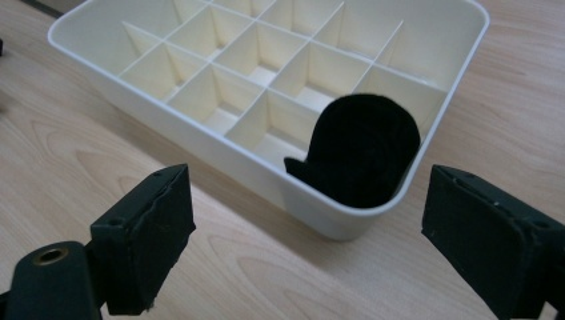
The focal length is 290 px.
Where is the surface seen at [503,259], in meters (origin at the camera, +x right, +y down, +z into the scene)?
(0.050, 0.022, 0.065)

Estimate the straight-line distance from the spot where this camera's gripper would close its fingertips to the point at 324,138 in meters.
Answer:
0.081

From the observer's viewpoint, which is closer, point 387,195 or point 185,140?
point 387,195

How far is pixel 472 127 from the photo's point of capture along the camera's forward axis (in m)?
0.253

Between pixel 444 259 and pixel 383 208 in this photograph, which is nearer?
pixel 383 208

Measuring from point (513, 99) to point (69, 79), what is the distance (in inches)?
17.66

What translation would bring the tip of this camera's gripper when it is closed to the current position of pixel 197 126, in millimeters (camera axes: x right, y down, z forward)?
(-59, -29, 61)

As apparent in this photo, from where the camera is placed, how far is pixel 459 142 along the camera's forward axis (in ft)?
0.806

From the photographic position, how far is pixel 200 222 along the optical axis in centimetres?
22.3

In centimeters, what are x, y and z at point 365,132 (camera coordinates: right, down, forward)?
(5.4, -1.8, 18.3)

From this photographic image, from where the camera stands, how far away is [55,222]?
0.230m

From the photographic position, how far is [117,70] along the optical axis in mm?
293

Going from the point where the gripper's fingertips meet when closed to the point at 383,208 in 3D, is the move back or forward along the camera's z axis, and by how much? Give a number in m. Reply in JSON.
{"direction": "forward", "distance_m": 0.029}

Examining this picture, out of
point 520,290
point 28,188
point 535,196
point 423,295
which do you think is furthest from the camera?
point 28,188

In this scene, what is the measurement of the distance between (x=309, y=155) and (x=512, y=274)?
13.7 cm

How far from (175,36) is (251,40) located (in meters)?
0.072

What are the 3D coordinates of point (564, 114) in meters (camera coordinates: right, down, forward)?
(0.250, -0.041, 0.254)

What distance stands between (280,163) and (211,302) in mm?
116

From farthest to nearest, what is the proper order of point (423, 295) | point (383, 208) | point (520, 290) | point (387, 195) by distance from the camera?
1. point (423, 295)
2. point (387, 195)
3. point (383, 208)
4. point (520, 290)

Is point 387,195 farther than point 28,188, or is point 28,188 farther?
point 28,188

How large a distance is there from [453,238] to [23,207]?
30.5 cm

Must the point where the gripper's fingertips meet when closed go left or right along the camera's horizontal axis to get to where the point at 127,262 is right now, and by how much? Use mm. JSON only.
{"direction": "left", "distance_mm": 42}

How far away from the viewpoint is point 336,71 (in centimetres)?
25.8

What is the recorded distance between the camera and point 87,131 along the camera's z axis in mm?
274

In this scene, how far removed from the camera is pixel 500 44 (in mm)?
303

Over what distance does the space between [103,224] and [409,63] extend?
0.964ft

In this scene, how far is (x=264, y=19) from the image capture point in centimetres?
28.1
